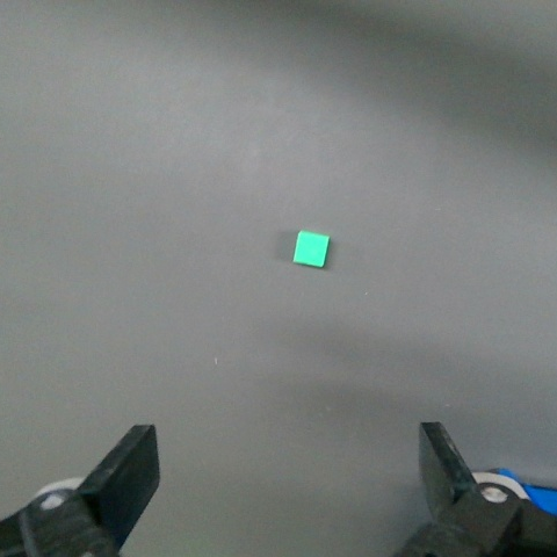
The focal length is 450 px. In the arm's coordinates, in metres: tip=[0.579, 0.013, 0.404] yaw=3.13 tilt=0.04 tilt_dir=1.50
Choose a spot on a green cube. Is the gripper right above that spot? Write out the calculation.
Green cube: pixel (310, 252)
Going straight down, the gripper lands at: (311, 292)
Offset right in the image ≈ 0.000 m
Offset up in the image ≈ 0.052 m
Image right, in the arm's axes = (cos(yaw), sin(yaw)) = (cos(3.13), sin(3.13)) = (-1.000, 0.012)
Image up, in the arm's axes = (-sin(yaw), cos(yaw)) = (-0.012, -1.000)
Move = offset right * image right + offset up * image up = 0.000 * (-1.000, 0.012) + 0.052 * (-0.012, -1.000) = (-0.001, -0.052) m
New position = tip + move = (0.579, 0.013) + (-0.001, -0.052) = (0.578, -0.039) m
Distance to move = sqrt((-0.001)^2 + (-0.052)^2) = 0.052 m
Lined up (within 0.02 m)? 0.052 >= 0.02, so no
